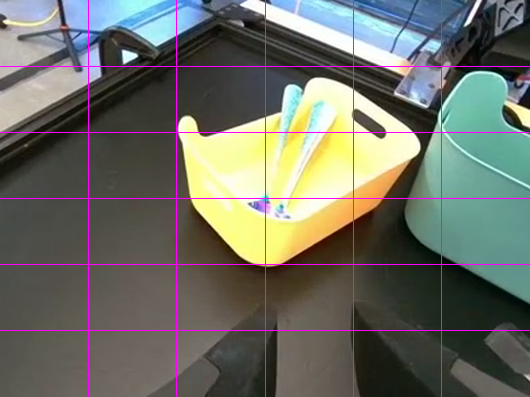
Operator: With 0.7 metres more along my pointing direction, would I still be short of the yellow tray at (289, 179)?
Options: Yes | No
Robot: No
